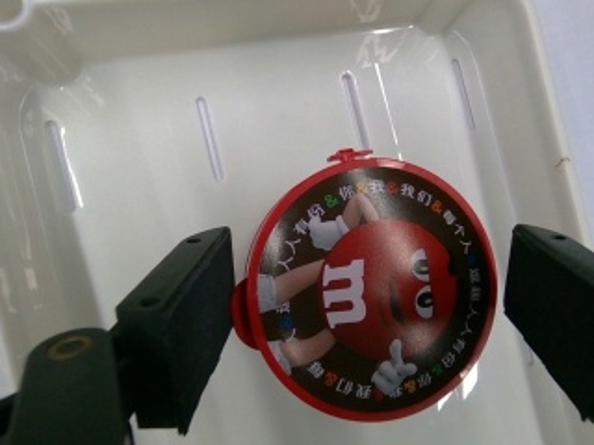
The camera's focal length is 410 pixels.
Operator: Please tell me whether the white plastic tray near (x=145, y=115) or the red cartoon lid near (x=366, y=293) is farther from the camera. Reply in plain English.
Robot: Farther: the white plastic tray
Operator: For a 20 millimeters opening, is the red cartoon lid near (x=366, y=293) narrow enough?
Robot: No.
Operator: how far between the red cartoon lid near (x=366, y=293) and the white plastic tray near (x=145, y=115)
Reply in plain English.
Robot: Best guess: 126 millimeters.
